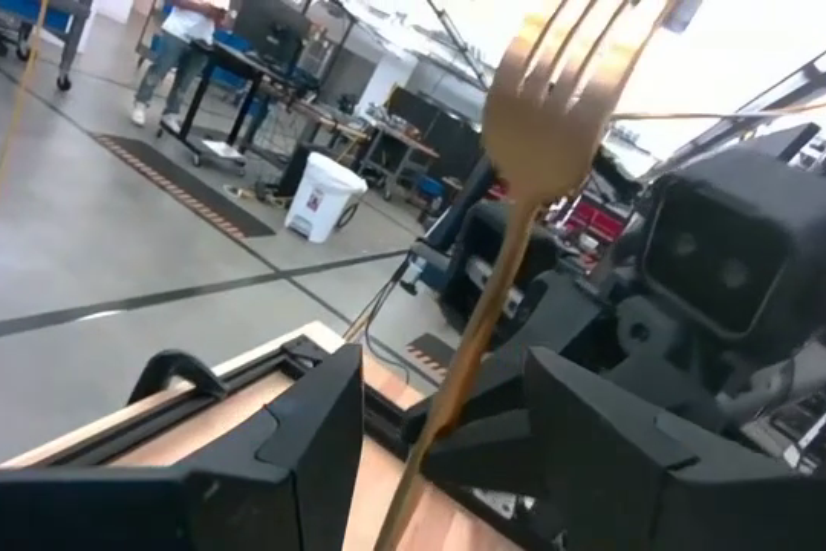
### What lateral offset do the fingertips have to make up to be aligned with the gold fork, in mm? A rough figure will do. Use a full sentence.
The sideways correction needed to align the end effector with the gold fork is 20 mm right.

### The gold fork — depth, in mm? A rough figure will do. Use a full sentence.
Looking through the camera, the gold fork is about 90 mm away.

